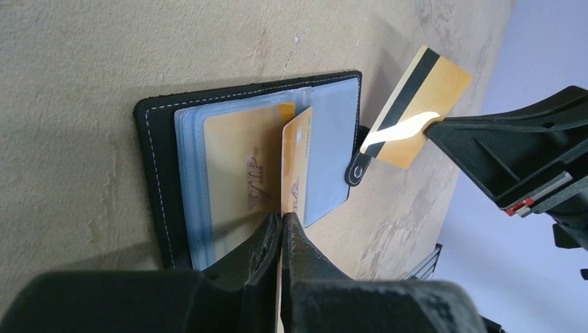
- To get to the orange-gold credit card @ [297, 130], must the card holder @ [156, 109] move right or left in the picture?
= right
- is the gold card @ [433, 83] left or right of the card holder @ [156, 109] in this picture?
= right
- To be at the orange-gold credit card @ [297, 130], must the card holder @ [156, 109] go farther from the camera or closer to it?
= farther
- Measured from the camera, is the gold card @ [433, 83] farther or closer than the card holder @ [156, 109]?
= farther
